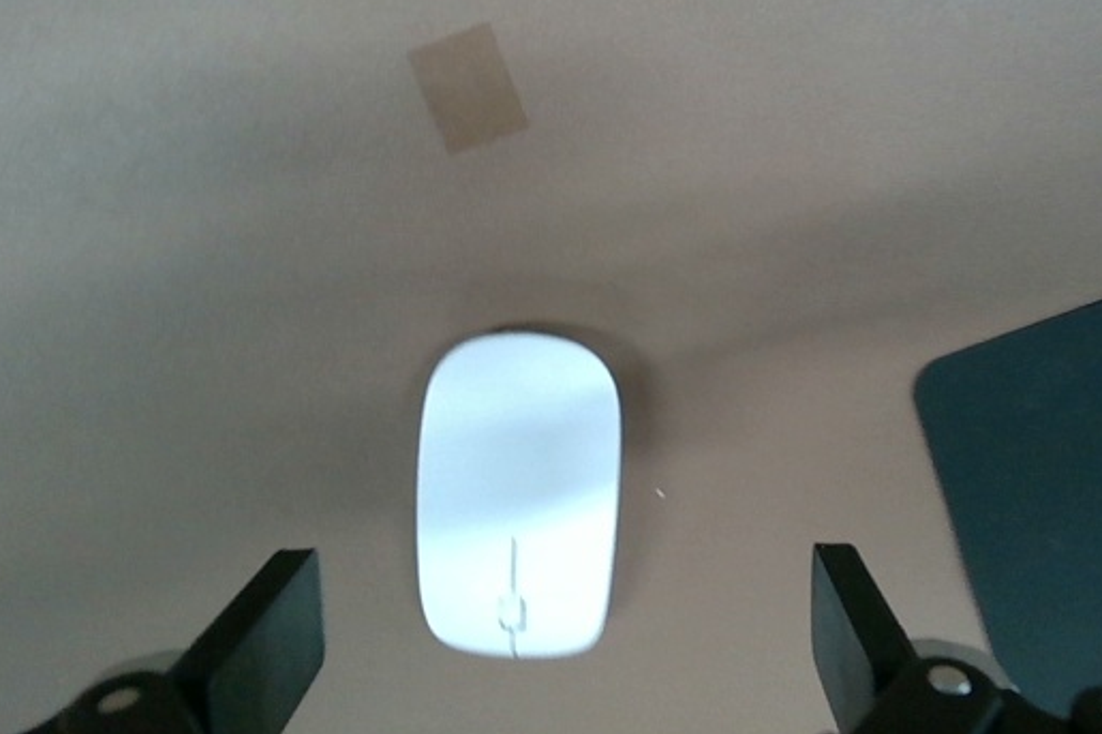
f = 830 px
gripper opening for the white mouse:
2 inches
the white mouse depth value:
10 inches
